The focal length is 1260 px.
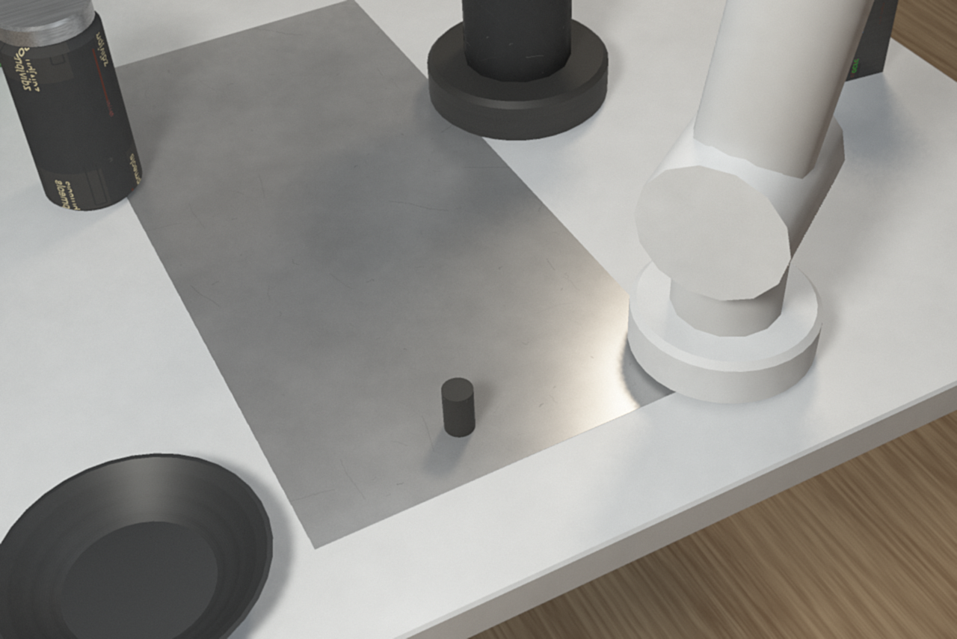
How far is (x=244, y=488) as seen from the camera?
2.248ft

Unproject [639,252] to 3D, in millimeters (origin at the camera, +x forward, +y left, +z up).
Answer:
(851, -109, 45)

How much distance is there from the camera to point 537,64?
93.5 centimetres

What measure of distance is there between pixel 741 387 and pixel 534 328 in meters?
0.139

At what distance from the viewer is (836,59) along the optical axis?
23.94 inches

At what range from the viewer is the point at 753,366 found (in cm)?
72.5

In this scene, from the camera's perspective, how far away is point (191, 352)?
2.615ft

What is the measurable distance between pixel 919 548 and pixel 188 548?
102.1 cm

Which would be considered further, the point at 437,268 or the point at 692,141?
the point at 437,268

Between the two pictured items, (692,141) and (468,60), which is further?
(468,60)

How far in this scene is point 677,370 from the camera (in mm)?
740

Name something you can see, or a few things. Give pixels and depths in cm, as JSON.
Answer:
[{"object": "jar", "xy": [69, 102], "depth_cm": 83.6}, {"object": "cap", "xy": [458, 407], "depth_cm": 71.8}]

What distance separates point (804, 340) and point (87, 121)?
49.0cm

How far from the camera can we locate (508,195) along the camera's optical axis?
2.953ft

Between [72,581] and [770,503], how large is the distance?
3.300 feet

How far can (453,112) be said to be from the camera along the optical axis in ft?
3.117

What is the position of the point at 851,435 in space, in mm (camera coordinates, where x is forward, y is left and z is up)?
(732, -216, -67)
